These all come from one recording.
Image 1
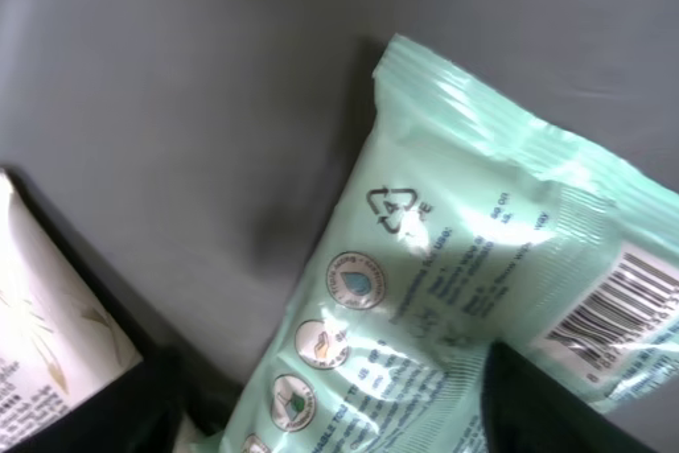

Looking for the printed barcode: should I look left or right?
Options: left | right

right

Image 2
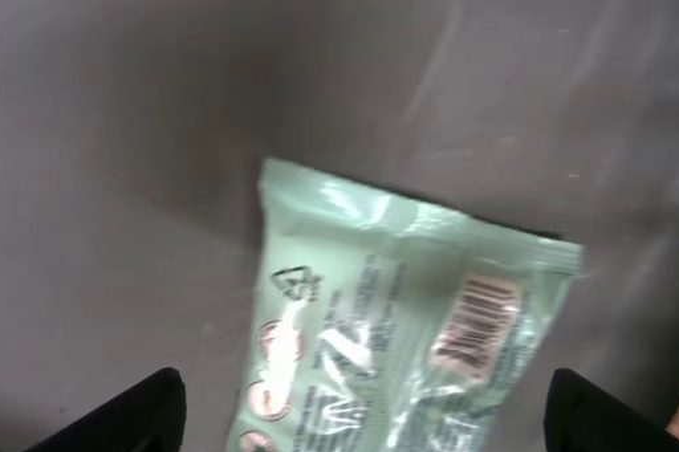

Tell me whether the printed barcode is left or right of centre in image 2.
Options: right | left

right

